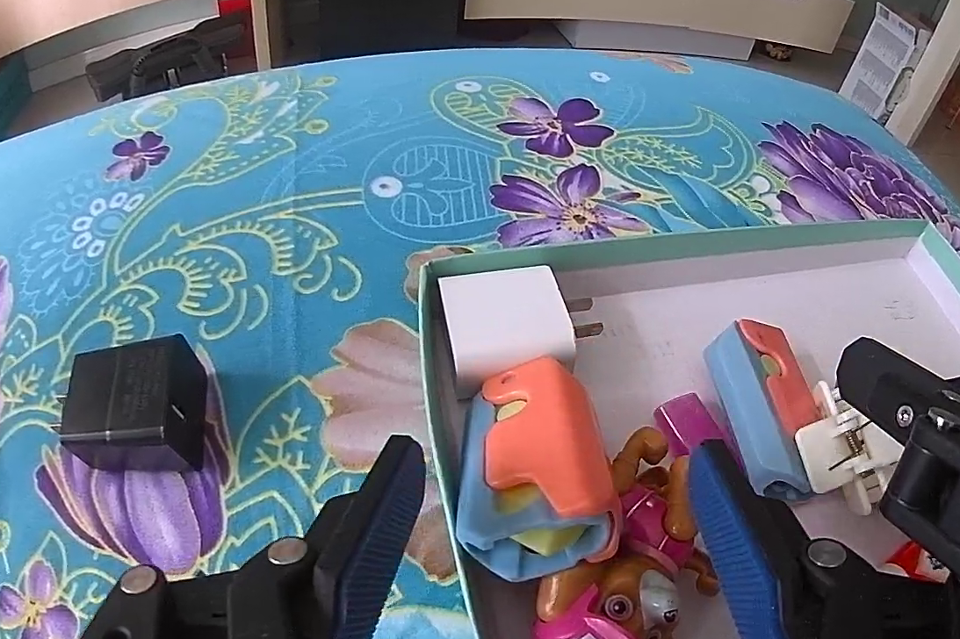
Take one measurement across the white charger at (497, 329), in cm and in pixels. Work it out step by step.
Actual span ≈ 4.1 cm
Opposite edges: (449, 338), (569, 316)
Span in pixels = √((569 − 449)² + (338 − 316)²) = 122 px
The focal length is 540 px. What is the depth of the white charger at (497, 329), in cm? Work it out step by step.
Depth = focal length × actual span ÷ span in pixels = 540 × 4.1 ÷ 122 = 18.1 cm
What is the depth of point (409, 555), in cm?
14.9
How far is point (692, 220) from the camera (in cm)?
27.0
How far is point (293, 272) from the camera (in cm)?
20.8
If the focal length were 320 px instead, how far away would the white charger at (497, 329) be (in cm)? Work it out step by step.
Depth = focal length × actual span ÷ span in pixels = 320 × 4.1 ÷ 122 = 10.8 cm
